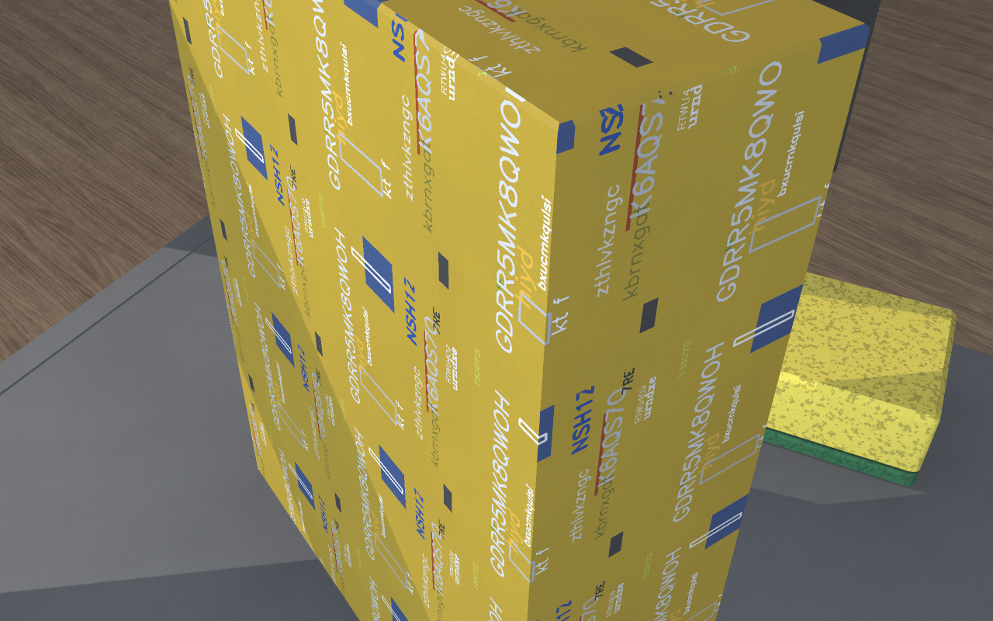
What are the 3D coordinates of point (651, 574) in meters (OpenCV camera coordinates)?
(0.032, 0.054, 0.209)

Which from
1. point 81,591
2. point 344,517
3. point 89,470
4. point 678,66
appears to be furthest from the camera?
point 89,470

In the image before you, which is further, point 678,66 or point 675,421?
point 675,421

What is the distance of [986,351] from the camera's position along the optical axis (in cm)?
230.0

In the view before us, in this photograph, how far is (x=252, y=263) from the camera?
0.852 ft

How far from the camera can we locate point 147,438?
354 mm

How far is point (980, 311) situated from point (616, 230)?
253.9 centimetres

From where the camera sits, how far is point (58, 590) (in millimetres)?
305

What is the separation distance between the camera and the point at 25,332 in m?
2.29

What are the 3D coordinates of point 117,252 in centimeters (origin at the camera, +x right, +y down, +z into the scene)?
(-94.8, -14.5, 253.6)

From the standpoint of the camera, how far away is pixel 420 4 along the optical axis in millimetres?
153

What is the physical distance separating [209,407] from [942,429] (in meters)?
0.26

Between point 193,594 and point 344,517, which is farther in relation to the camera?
point 193,594

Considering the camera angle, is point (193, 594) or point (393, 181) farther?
point (193, 594)

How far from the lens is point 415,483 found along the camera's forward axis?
0.701 feet

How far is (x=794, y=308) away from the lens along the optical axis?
0.602 ft

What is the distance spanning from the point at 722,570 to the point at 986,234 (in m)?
2.75

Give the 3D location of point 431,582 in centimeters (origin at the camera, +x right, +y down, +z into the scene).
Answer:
(-1.5, 6.1, 22.8)

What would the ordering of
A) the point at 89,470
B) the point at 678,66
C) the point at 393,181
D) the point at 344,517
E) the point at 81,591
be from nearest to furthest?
the point at 678,66 → the point at 393,181 → the point at 344,517 → the point at 81,591 → the point at 89,470

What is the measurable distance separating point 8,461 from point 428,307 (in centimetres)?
23.4

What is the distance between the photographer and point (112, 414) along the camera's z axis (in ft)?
1.19

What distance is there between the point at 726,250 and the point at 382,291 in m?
0.07
